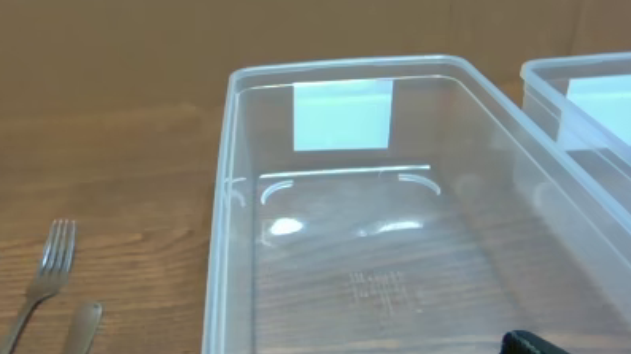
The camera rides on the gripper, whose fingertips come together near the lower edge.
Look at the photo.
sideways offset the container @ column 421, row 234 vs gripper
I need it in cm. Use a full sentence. Measured sideways from the fingers, the position of the container @ column 421, row 234 is 13 cm right.
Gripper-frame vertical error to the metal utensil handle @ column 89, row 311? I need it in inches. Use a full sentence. The up/down offset of the metal utensil handle @ column 89, row 311 from the tool axis, in the end effector's frame, is 6 in down.
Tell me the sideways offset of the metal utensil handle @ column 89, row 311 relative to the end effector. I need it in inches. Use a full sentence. The off-center distance of the metal utensil handle @ column 89, row 311 from the gripper centerline is 4 in left.
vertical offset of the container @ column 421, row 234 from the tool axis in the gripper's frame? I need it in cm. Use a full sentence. The TCP, moving up or down in gripper coordinates to center on the container @ column 421, row 234, needs to go 14 cm down.
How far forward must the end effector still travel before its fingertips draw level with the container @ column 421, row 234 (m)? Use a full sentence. In the gripper's forward direction, the gap from the tips to the container @ column 421, row 234 measures 0.25 m.
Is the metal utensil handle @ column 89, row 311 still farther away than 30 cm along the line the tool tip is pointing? nope
